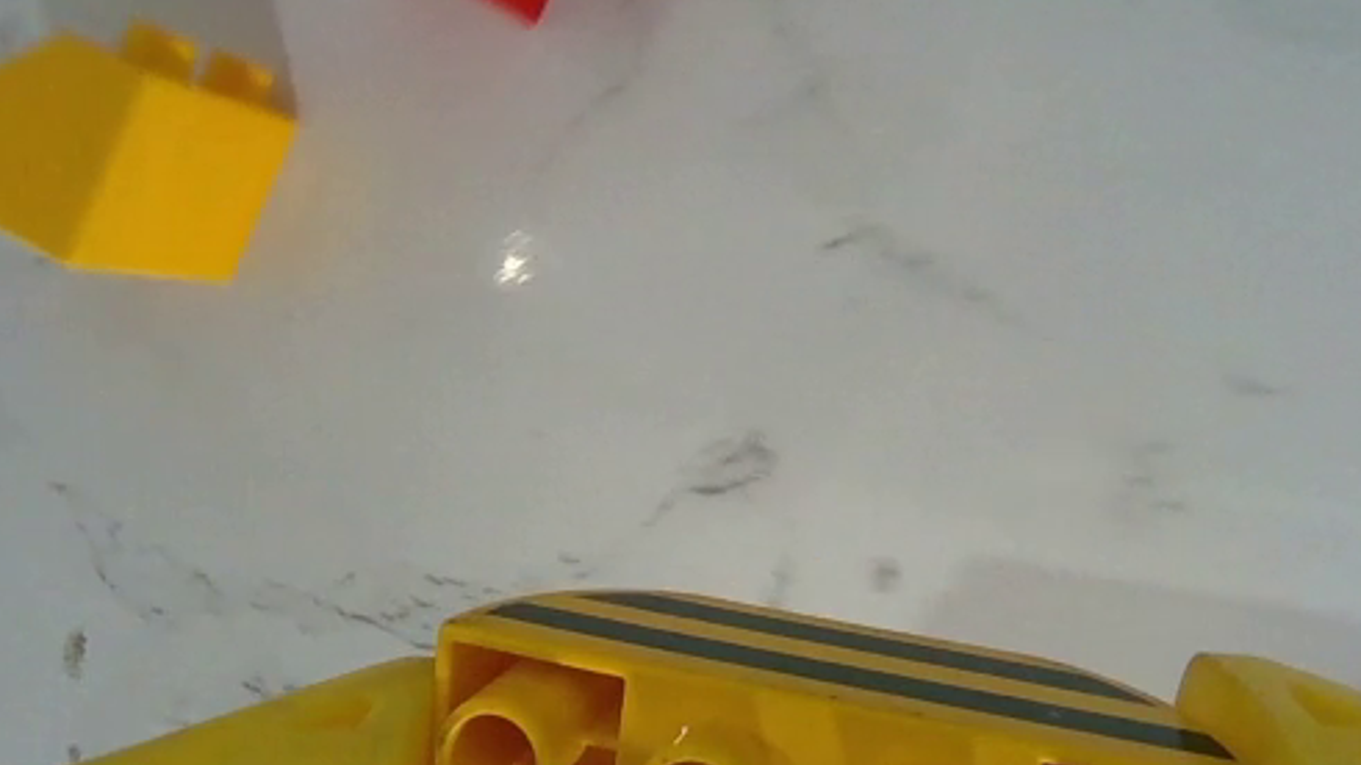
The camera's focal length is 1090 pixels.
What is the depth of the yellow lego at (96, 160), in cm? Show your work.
True size ≈ 3.4 cm
Opposite edges: (61, 258), (146, 26)
Apparent size = sqrt((146 - 61)^2 + (258 - 26)^2) = 247 px
Distance from the camera = focal length * true size / apparent size = 1090 * 3.4 / 247 = 15.0 cm
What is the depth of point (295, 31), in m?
0.18
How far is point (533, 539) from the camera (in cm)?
16.4
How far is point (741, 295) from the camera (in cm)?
16.0
